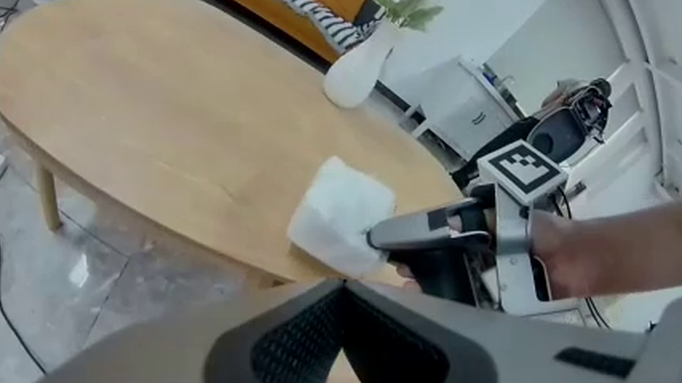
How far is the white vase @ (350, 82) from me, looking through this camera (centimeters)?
47.8 cm
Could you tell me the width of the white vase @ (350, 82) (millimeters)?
78 mm
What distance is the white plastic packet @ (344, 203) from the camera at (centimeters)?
23.5 cm
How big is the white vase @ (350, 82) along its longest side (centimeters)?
19.4 cm
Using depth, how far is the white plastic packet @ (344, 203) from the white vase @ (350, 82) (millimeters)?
319 mm
